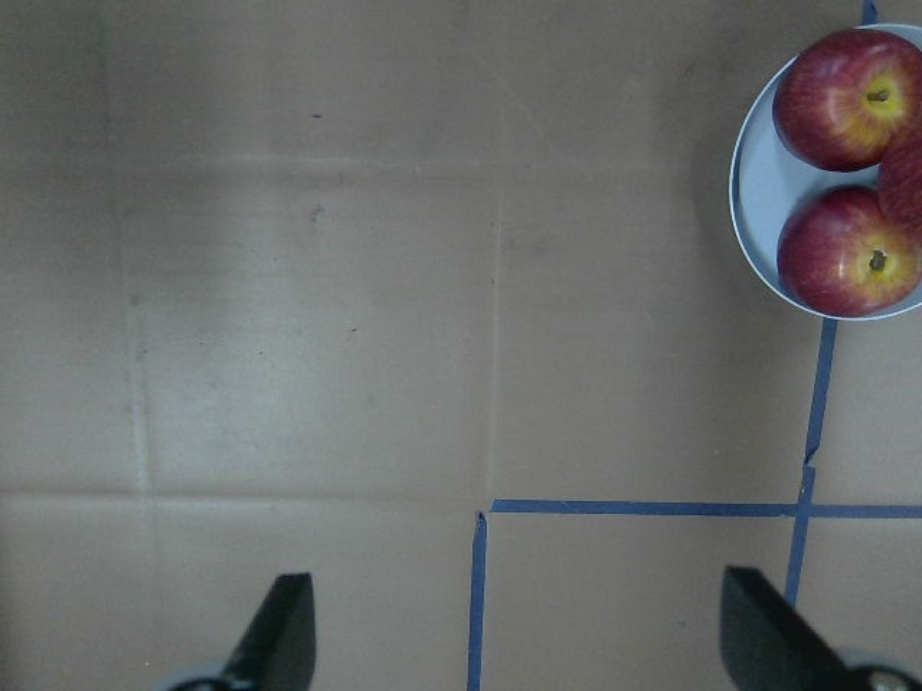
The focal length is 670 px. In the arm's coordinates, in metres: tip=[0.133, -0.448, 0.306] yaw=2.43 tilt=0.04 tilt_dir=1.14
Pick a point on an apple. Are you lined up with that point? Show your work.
Apple: at (850, 92)
Spot straight below the gripper: (479, 366)
Gap right in the picture ~ 0.203 m
Gap up in the picture ~ 0.162 m
Picture right, in the arm's axes = (cos(yaw), sin(yaw)) = (cos(2.43), sin(2.43)) = (-0.757, 0.653)
Picture up, in the arm's axes = (-sin(yaw), cos(yaw)) = (-0.653, -0.757)
Move = gap right * picture right + gap up * picture up = 0.203 * (-0.757, 0.653) + 0.162 * (-0.653, -0.757) = (-0.259, 0.010) m
Goal = tip + move = (0.133, -0.448) + (-0.259, 0.010) = (-0.126, -0.438) m
Length of the move = sqrt((-0.259)**2 + 0.010**2) = 0.259 m
Lined up (within 0.02 m)? 0.259 >= 0.02, so no
